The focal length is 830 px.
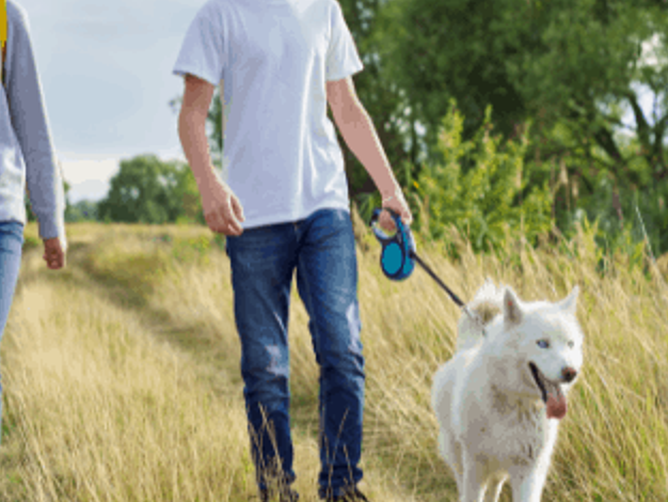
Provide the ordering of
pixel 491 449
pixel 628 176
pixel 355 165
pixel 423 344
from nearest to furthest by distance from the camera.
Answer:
pixel 491 449, pixel 423 344, pixel 628 176, pixel 355 165

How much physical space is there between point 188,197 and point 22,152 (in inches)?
993

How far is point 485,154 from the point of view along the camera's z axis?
29.0ft

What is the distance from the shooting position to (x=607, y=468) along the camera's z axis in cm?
348

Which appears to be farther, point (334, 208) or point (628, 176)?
point (628, 176)

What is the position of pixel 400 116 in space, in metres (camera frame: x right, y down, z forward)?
(2.00, -4.12, 25.48)

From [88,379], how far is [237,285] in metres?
2.26

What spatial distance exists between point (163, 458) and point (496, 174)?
661 centimetres

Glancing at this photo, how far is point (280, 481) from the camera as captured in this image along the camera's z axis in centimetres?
306

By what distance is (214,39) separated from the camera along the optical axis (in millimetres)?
2957

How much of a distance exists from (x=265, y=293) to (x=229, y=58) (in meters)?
0.88

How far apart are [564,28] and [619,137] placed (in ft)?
21.6

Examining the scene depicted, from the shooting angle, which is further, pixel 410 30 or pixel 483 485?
pixel 410 30

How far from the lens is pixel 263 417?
3120 mm

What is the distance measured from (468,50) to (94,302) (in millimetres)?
12700

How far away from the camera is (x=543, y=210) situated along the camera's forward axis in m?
8.56

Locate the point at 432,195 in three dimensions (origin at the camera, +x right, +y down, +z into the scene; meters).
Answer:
(1.00, -0.57, 8.62)

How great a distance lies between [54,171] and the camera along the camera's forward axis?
314 cm

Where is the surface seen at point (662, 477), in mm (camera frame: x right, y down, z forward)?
(1213, 836, 3249)

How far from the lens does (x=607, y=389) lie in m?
3.82

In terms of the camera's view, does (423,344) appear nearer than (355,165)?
Yes

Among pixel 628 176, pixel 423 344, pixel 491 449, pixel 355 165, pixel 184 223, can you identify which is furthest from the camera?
pixel 184 223

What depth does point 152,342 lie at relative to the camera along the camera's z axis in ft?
28.3
